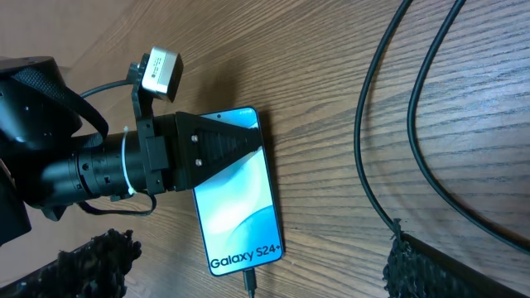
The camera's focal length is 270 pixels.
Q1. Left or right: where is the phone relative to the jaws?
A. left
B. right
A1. A

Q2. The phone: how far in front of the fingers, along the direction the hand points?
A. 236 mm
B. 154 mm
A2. B

